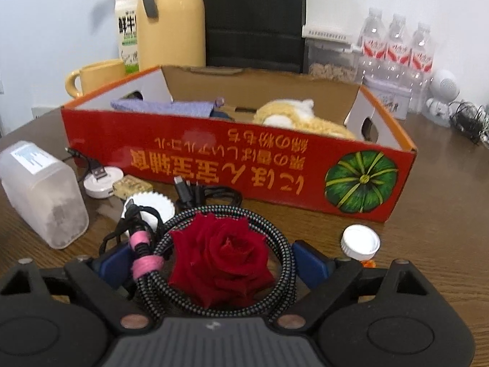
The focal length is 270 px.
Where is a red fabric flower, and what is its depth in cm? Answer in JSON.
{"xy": [220, 265], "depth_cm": 11.2}
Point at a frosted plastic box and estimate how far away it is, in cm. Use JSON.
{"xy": [41, 187], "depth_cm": 14.6}
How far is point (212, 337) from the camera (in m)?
0.051
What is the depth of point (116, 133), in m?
0.228
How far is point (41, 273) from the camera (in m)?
0.076
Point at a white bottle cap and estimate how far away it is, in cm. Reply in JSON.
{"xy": [360, 242], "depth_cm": 16.7}
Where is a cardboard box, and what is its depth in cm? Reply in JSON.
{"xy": [358, 179], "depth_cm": 18.1}
